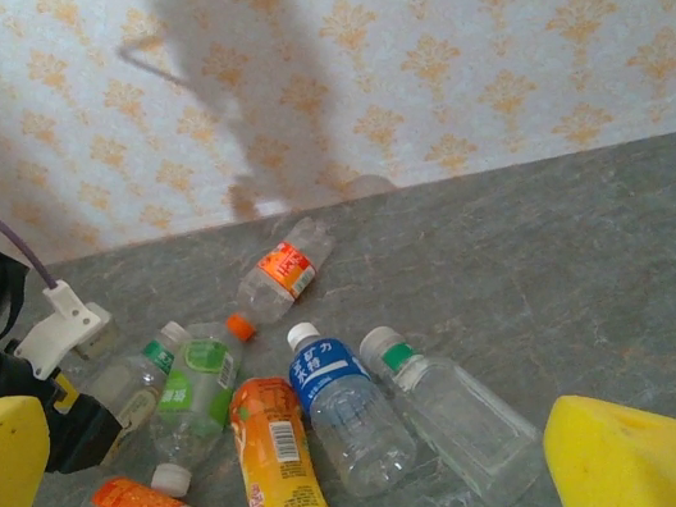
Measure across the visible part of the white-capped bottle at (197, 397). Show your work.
True size ≈ 16.4 cm
Opposite edges: (163, 492), (224, 326)
Size in pixels = sqrt((224 - 163)^2 + (492 - 326)^2) = 177 px
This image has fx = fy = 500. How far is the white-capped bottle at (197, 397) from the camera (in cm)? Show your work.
Distance from the camera = focal length * true size / size in pixels = 500 * 16.4 / 177 = 46.3 cm
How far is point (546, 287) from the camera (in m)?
0.47
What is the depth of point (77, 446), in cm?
41.0
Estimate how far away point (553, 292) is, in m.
0.46
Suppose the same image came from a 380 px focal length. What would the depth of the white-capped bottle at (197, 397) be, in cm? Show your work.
Distance from the camera = focal length * true size / size in pixels = 380 * 16.4 / 177 = 35.2 cm
